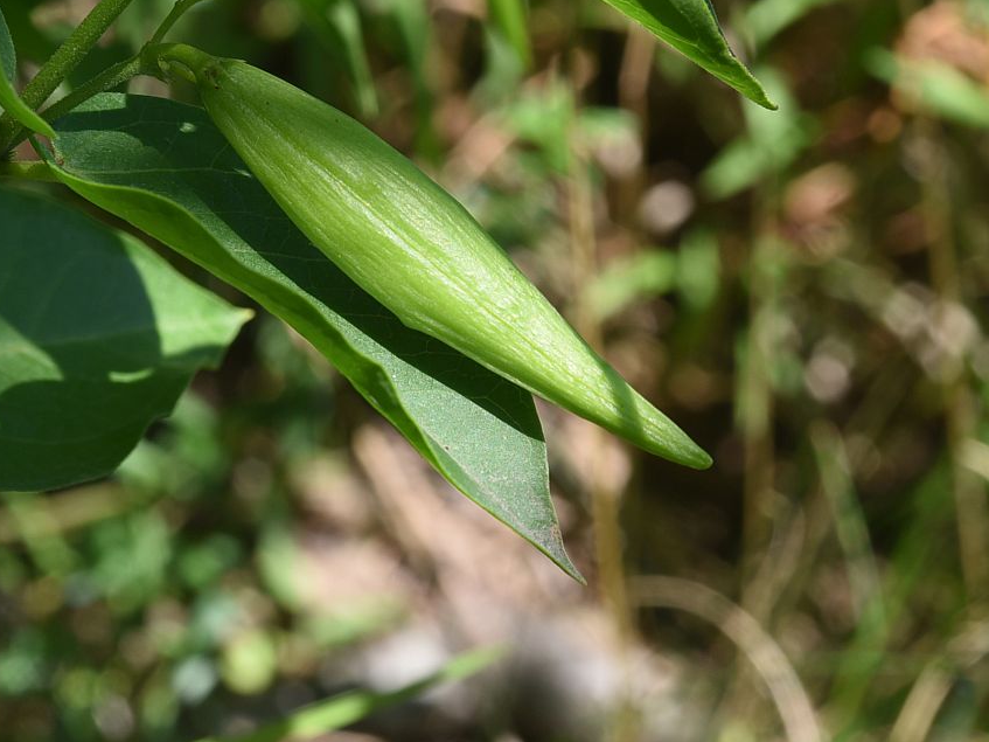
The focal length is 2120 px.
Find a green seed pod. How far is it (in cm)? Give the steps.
Position in the image: (417, 249)
Edges: (166, 48), (704, 467)
Apparent span = √((704 - 166)² + (467 - 48)²) = 682 px
Real span ≈ 5.9 cm
Distance = focal length · real span / apparent span = 2120 · 5.9 / 682 = 18.3 cm
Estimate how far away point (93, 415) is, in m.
0.230
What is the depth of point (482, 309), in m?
0.181
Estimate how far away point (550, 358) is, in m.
0.180
